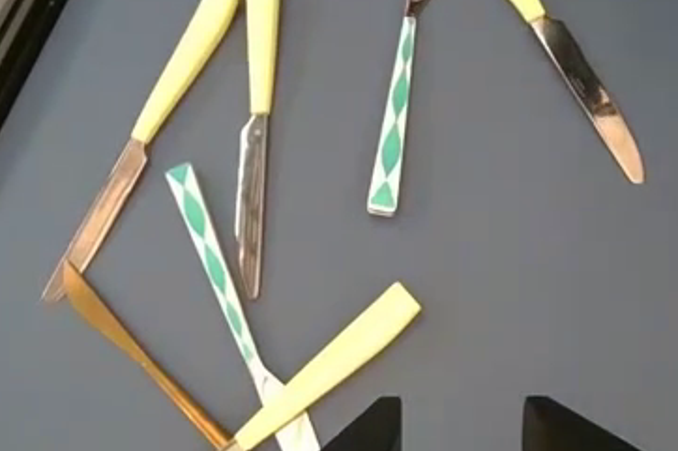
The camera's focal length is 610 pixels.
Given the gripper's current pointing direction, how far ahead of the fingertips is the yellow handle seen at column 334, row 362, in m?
roughly 0.174 m
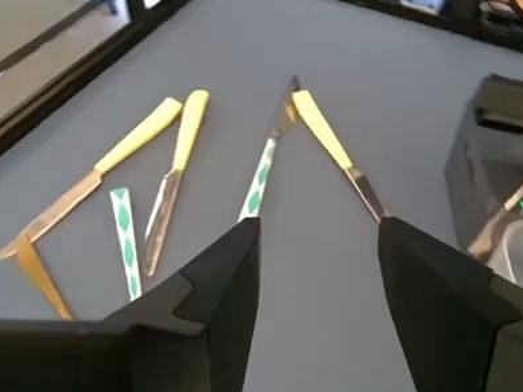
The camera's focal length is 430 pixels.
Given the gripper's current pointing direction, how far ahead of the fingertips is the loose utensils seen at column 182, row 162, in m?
roughly 0.296 m
